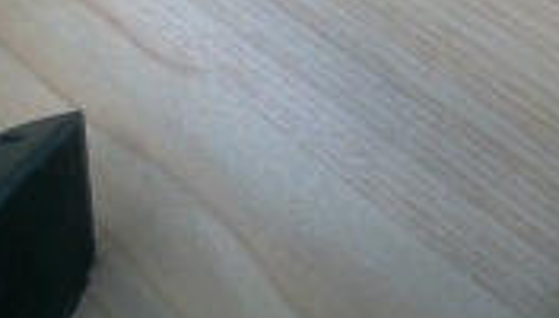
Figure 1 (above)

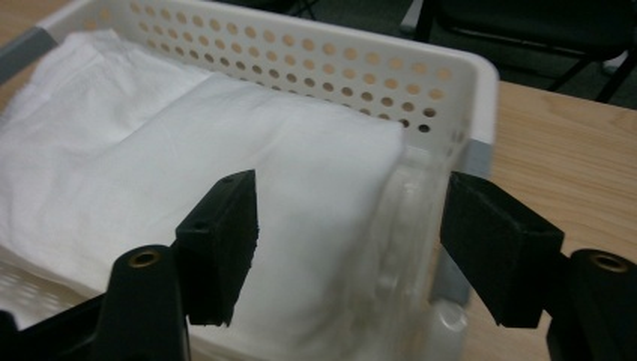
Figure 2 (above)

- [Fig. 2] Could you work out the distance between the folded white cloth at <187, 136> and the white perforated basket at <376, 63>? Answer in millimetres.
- 125 millimetres.
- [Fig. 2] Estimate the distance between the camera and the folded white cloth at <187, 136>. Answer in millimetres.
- 170 millimetres.
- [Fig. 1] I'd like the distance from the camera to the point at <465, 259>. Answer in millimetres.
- 102 millimetres.
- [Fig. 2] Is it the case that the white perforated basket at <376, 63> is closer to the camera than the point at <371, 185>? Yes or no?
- No.
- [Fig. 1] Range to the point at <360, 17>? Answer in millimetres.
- 120 millimetres.
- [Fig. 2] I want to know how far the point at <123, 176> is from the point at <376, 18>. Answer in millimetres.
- 1525 millimetres.
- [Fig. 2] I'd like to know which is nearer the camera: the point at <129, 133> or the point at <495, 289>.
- The point at <495, 289>.
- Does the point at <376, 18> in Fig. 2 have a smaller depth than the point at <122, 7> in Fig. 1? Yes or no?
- No.
